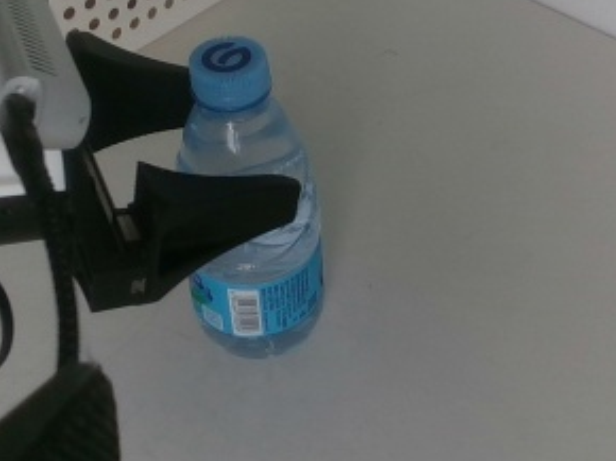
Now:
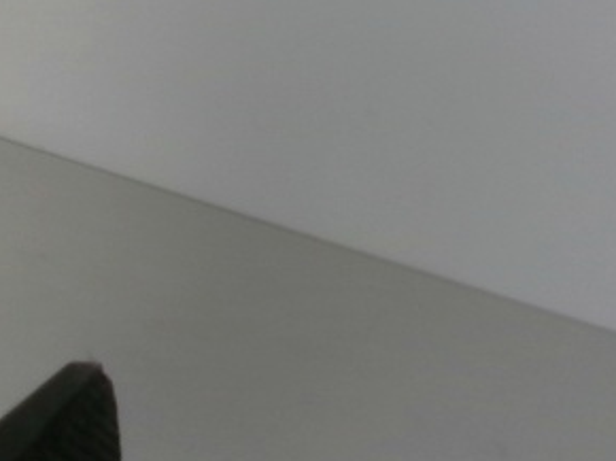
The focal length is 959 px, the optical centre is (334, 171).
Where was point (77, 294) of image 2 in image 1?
[427, 93]
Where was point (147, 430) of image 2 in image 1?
[498, 246]
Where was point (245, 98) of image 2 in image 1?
out of view
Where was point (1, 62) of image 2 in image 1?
out of view
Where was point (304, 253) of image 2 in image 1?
out of view
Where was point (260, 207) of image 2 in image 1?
out of view
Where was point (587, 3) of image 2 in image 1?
out of view
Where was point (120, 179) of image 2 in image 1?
out of view
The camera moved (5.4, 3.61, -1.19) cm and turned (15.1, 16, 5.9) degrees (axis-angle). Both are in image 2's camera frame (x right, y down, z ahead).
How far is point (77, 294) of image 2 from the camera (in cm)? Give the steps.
Same point in image 1: (427, 93)
Lens distortion: small
With the camera's turn undone = (427, 93) rotated by (-15.1, -16, -5.9) degrees = (160, 355)
Disparity in x = 160 - 77 = 83 px
Pixels from centre = 160 - 334 = -174 px
Depth = (focal length · move right - pixels from centre · move ahead) / disparity = (959 · 5.4 - (-174) · (-1.19)) / 83 = (5178.6 - 207.06) / 83 = 4971.54 / 83 = 59.9 cm
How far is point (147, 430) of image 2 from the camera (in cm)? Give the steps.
Same point in image 1: (498, 246)
Lens distortion: small
With the camera's turn undone = (498, 246) rotated by (-15.1, -16, -5.9) degrees = (249, 507)
Disparity in x = 249 - 147 = 102 px
Pixels from centre = 249 - 334 = -85 px
Depth = (focal length · move right - pixels from centre · move ahead) / disparity = (959 · 5.4 - (-85) · (-1.19)) / 102 = (5178.6 - 101.15) / 102 = 5077.45 / 102 = 49.8 cm
